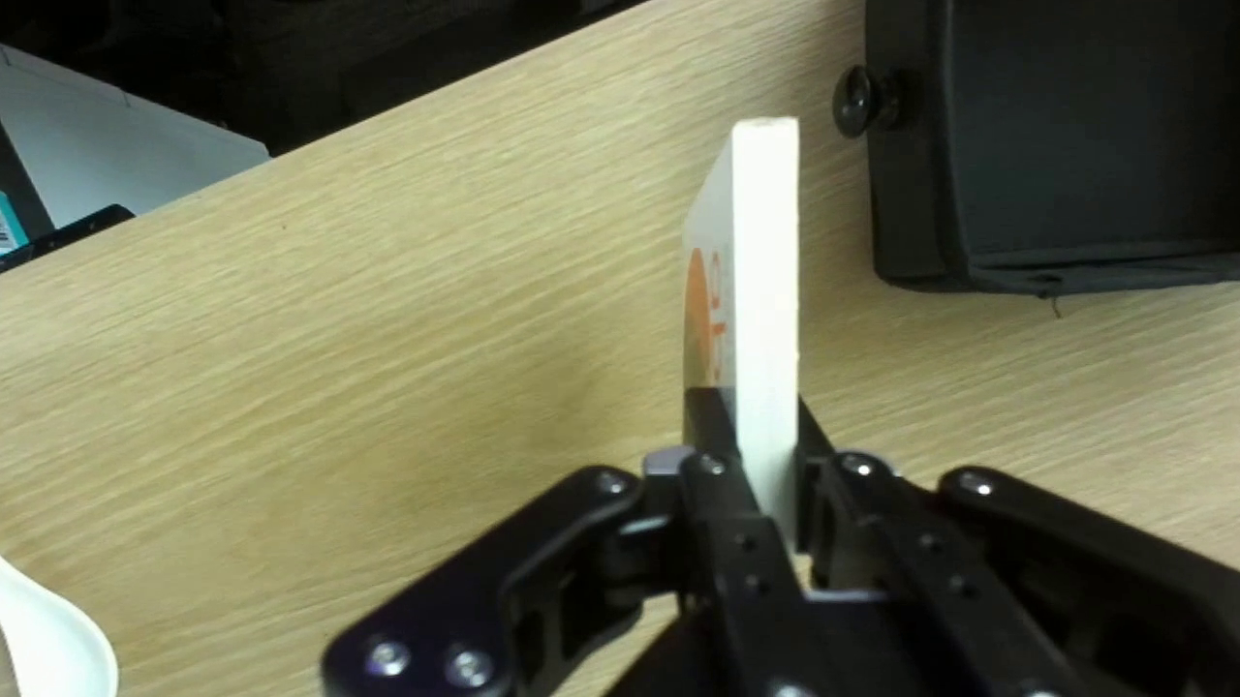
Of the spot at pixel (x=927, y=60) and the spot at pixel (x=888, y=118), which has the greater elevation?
The spot at pixel (x=927, y=60).
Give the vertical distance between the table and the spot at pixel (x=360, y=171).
0 mm.
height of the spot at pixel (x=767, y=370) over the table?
145 mm.
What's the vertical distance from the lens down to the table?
287 mm.
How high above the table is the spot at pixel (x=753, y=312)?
145 mm.
